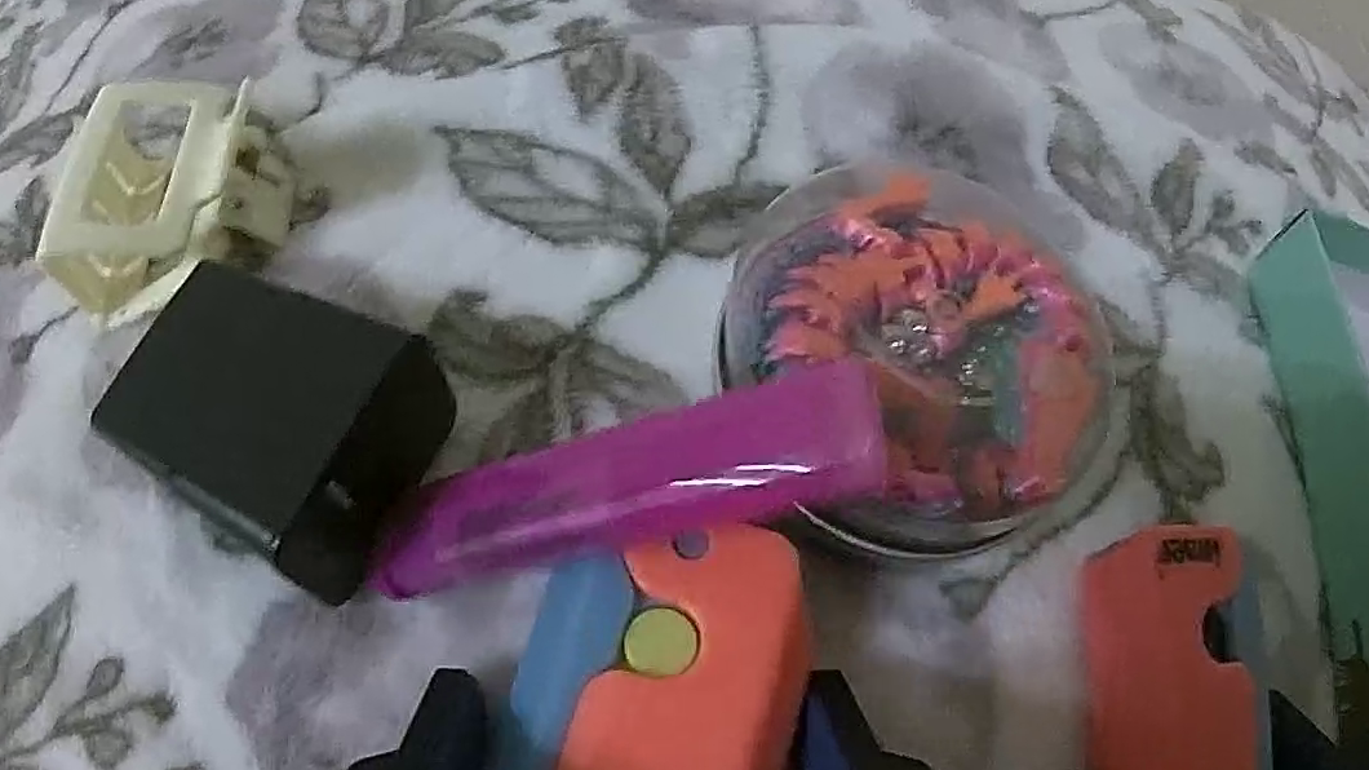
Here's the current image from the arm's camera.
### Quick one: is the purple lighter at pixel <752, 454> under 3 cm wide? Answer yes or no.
yes

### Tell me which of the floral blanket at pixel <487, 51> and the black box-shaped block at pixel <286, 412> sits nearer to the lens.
black box-shaped block

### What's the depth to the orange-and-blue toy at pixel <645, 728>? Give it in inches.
4.1

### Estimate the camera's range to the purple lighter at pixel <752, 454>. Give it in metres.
0.102

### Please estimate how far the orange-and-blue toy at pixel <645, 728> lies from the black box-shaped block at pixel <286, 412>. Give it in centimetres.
6.9

